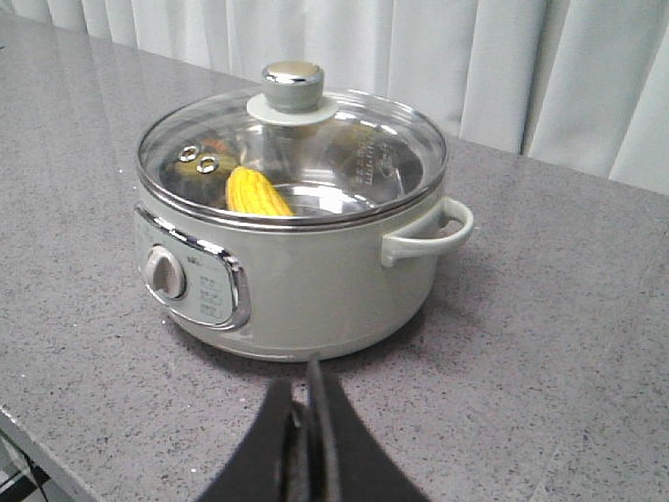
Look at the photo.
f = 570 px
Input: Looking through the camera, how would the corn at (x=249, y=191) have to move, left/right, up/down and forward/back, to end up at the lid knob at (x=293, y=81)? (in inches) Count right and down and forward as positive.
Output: (1.5, -2.6, -3.1)
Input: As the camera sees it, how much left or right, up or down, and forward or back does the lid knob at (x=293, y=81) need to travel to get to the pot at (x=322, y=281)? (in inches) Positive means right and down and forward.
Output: (0.7, 5.4, -1.0)
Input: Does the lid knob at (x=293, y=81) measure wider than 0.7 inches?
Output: Yep.
